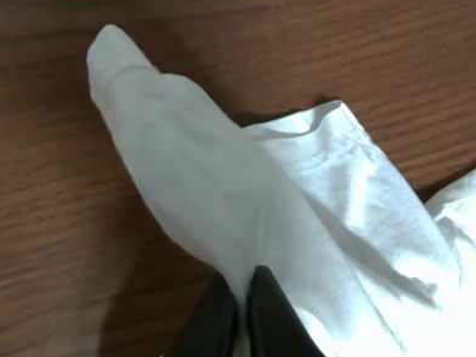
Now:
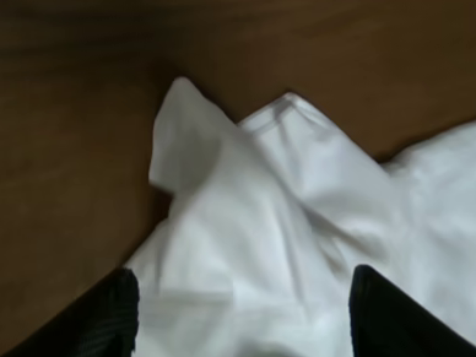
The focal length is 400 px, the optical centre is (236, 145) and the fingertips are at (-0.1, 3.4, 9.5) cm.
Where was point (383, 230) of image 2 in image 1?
[440, 275]
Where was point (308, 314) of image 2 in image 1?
out of view
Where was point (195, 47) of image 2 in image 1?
[203, 40]
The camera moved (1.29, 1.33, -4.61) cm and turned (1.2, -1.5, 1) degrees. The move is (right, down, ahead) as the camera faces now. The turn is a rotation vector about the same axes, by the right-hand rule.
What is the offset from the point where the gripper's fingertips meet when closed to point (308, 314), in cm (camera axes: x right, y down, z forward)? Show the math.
Match in image 1: out of view, so can't triangulate
Depth ≈ 21.4 cm
Right of the camera = (x - centre x) * depth / focal length = (308 - 236) * 21.4 / 400 = 3.9 cm
Down from the camera = (y - centre y) * depth / focal length = (314 - 145) * 21.4 / 400 = 9.0 cm
From the fingertips = (right, down, depth) - fingertips = (3.9, 9.0, 21.4) - (-0.1, 3.4, 9.5) = (4.0, 5.6, 11.9) cm
If I closed now, would that point be between the fingertips? no
